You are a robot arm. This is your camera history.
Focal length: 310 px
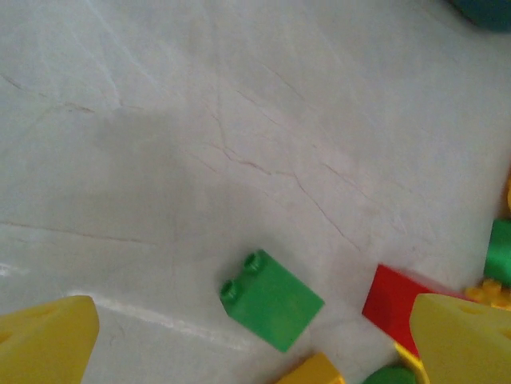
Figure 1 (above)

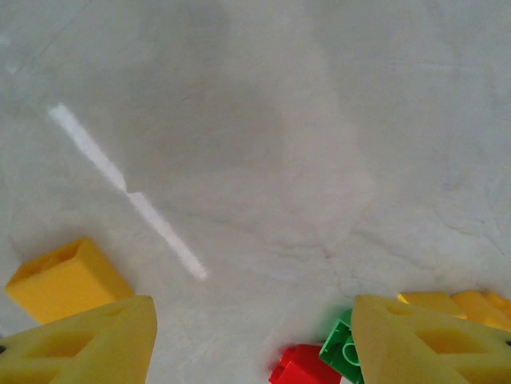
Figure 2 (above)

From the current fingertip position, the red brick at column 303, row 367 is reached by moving 0.028 m to the right, 0.090 m down and 0.044 m forward.
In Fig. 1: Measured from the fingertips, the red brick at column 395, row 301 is 0.104 m away.
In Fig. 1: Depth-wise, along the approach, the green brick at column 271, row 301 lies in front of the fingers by 0.037 m.
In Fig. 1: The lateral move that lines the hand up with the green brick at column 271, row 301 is 0.009 m to the right.
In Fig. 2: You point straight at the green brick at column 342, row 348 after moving 0.051 m to the right and 0.083 m down.
